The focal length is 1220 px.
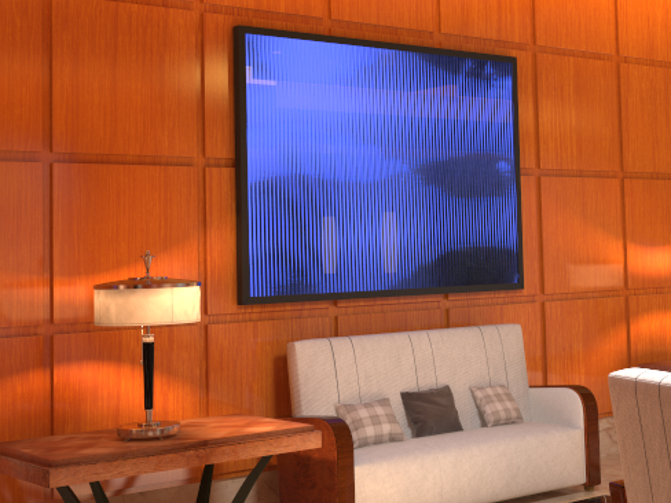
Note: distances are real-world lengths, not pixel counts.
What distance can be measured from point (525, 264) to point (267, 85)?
7.04 ft

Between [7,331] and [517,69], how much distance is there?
3541 mm

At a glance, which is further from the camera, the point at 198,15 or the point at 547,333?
the point at 547,333

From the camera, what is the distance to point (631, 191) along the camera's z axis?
8.18 m

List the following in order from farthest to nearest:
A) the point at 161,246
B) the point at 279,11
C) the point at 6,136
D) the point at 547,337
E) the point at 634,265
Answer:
the point at 634,265 → the point at 547,337 → the point at 279,11 → the point at 161,246 → the point at 6,136

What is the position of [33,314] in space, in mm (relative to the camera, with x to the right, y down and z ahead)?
(-1371, 279, 5790)

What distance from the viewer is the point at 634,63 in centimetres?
827

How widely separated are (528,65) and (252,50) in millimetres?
2072

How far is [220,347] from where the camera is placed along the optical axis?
634 cm

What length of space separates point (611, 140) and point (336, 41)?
234 cm

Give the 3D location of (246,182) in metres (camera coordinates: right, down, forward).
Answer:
(-0.45, -0.36, 6.38)

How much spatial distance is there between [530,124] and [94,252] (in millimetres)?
3016

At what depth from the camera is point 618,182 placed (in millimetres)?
8109

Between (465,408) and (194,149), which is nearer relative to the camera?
(194,149)

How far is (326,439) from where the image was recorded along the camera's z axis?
591cm

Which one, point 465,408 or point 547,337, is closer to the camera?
point 465,408

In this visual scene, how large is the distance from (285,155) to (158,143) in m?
0.71

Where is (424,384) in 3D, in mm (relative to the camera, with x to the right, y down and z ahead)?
(488, 722, 6706)

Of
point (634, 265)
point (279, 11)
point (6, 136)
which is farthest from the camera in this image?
point (634, 265)

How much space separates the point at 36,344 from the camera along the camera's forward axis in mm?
5797

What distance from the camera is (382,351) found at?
6.60m

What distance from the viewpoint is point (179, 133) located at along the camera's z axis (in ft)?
20.4

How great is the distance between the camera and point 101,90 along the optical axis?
5986mm
